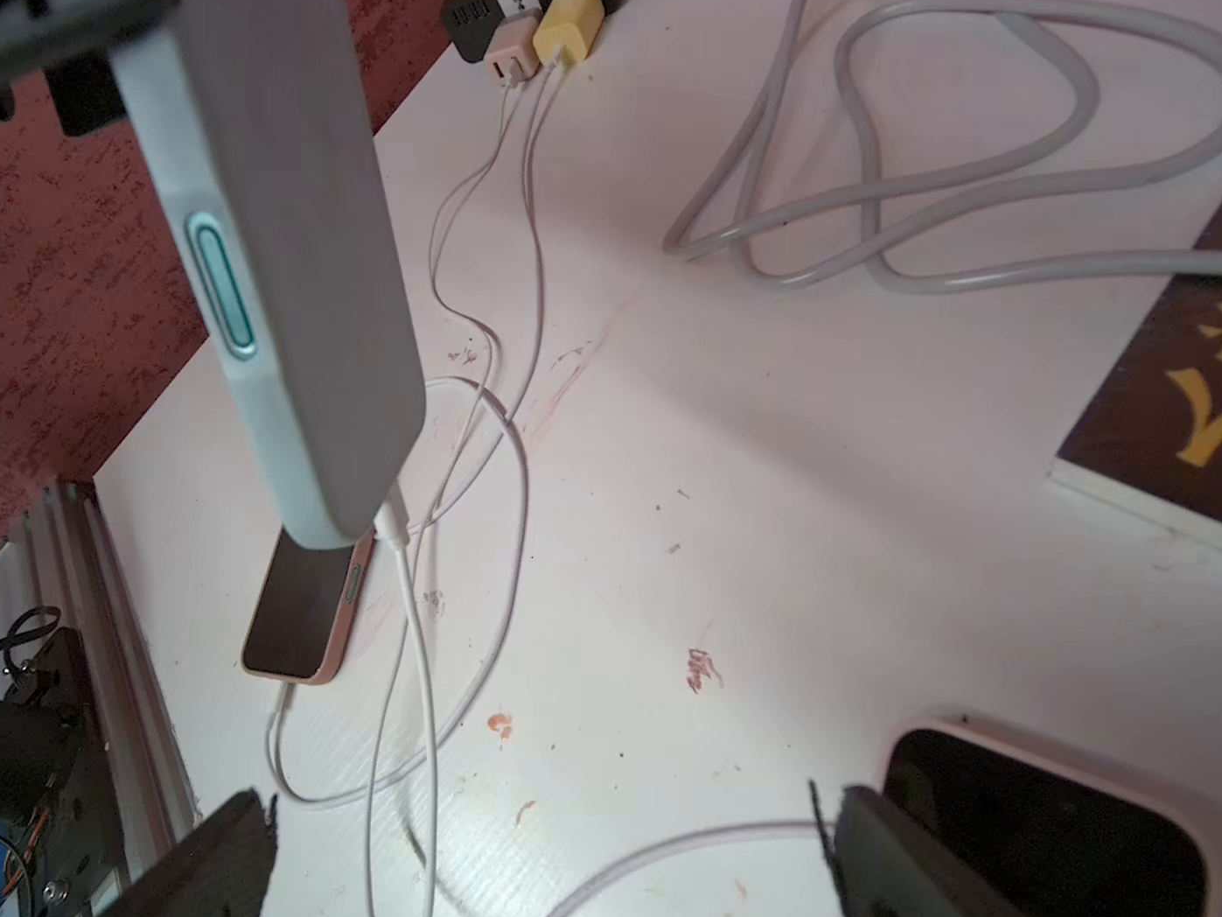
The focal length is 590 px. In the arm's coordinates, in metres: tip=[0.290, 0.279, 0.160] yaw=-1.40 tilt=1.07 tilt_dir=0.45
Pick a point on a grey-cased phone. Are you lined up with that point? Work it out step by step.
Grey-cased phone: pixel (275, 247)
Going straight down, the gripper lands at: (732, 849)
Error right in the picture ~ -0.019 m
Error up in the picture ~ 0.075 m
Picture right, in the arm's axes = (cos(yaw), sin(yaw)) = (cos(-1.40), sin(-1.40)) = (0.170, -0.985)
Picture up, in the arm's axes = (-sin(yaw), cos(yaw)) = (0.985, 0.170)
Move = error right * picture right + error up * picture up = -0.019 * (0.170, -0.985) + 0.075 * (0.985, 0.170) = (0.071, 0.031) m
Goal = tip + move = (0.290, 0.279) + (0.071, 0.031) = (0.361, 0.310) m
Length of the move = sqrt(0.071**2 + 0.031**2) = 0.077 m
Lined up (within 0.02 m)? 0.077 >= 0.02, so no
